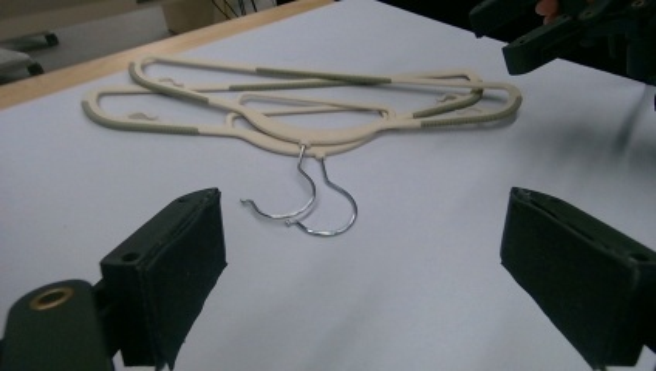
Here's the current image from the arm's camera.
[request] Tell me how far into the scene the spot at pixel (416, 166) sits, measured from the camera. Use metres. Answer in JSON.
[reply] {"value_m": 0.281}
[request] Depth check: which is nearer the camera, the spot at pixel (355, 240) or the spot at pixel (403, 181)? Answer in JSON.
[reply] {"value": "spot at pixel (355, 240)"}
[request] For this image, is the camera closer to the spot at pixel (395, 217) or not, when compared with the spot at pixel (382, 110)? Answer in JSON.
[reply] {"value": true}
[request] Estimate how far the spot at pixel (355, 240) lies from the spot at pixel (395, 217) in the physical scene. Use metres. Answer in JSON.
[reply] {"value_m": 0.037}
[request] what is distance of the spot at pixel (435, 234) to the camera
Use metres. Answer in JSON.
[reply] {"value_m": 0.232}
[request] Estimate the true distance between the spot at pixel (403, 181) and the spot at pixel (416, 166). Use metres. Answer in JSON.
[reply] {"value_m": 0.024}
